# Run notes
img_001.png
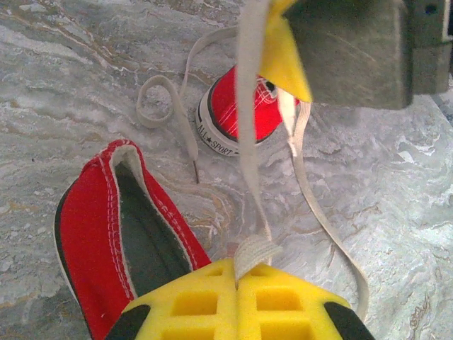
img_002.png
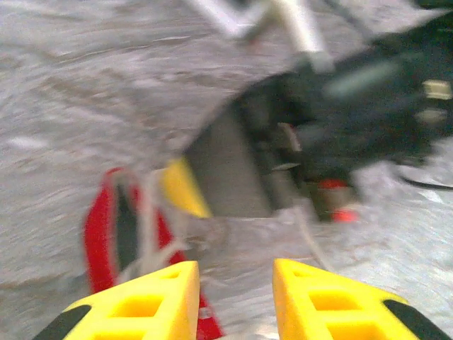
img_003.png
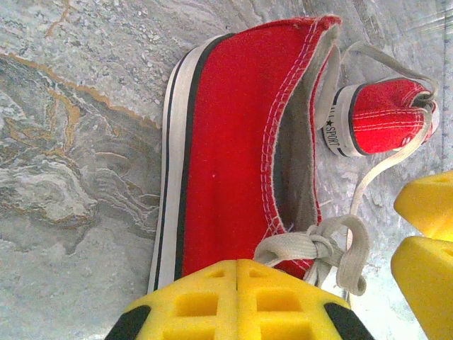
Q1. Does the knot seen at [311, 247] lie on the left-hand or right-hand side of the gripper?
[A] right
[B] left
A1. A

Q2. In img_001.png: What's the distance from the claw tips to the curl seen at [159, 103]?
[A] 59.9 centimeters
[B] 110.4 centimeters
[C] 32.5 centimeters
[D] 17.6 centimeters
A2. D

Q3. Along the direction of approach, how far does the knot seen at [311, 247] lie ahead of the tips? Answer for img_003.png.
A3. 0.6 centimeters

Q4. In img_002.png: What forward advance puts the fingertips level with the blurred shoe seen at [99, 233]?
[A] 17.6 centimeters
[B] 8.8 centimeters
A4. B

